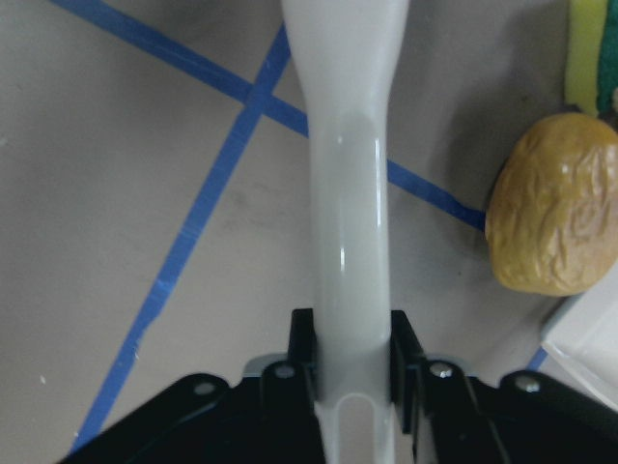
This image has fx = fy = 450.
> Depth to the spot at <431, 119>, please.
229mm
> What distance separates the spot at <60, 240> from the camera?
209mm
> What is the depth value of the spot at <548, 19>?
226mm
> At what distance from the camera does the spot at <379, 202> appear?
136mm
> How far is the spot at <147, 360> to the spot at <548, 19>?
269mm
> Which is further into the scene, the spot at <418, 378> or the spot at <147, 360>?
the spot at <147, 360>
> Need depth of the spot at <11, 348> from the camera.
220mm
